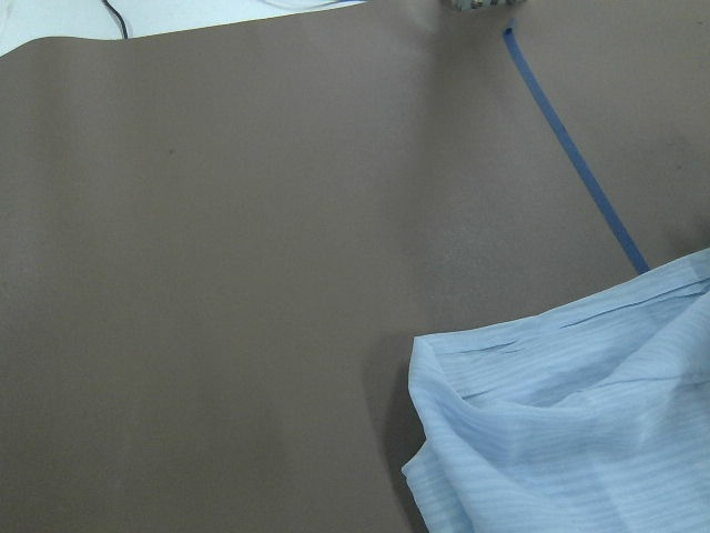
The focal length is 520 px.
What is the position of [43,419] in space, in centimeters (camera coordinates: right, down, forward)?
(-16.4, 7.9, 27.1)

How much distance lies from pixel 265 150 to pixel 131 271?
0.12 meters

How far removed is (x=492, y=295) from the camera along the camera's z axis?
0.32m

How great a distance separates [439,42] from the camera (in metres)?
0.42

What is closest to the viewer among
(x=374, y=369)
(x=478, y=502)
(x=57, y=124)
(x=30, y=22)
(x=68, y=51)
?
(x=478, y=502)

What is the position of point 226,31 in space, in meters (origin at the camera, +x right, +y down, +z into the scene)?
(-0.101, -0.187, 0.406)

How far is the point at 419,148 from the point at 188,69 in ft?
0.60

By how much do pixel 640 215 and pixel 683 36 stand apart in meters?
0.21

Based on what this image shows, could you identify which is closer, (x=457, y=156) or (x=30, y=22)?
(x=457, y=156)

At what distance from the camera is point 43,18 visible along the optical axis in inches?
21.51

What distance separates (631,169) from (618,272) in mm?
89

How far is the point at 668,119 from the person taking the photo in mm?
399

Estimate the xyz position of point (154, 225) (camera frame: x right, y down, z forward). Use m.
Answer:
(-0.127, -0.028, 0.326)

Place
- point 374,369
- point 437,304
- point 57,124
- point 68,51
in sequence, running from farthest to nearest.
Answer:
point 68,51, point 57,124, point 437,304, point 374,369

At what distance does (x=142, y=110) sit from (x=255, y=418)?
9.18 inches

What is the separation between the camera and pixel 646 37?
439 millimetres

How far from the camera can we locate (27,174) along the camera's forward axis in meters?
0.34

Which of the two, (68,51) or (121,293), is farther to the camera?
(68,51)

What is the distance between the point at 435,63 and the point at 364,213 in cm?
15.2

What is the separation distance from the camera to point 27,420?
0.886 ft

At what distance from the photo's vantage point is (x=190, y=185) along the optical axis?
0.34 m

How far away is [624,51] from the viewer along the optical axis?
42.9 centimetres

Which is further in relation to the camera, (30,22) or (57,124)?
(30,22)
